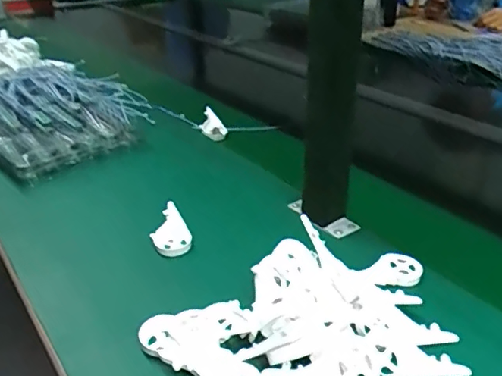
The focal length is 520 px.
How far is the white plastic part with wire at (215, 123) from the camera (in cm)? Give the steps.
Edge pixels: (154, 106), (280, 127)
True span ≈ 24.7 cm
Apparent span = √((280 - 154)² + (127 - 106)²) = 128 px
Depth = focal length · true span / apparent span = 520 · 24.7 / 128 = 100.3 cm
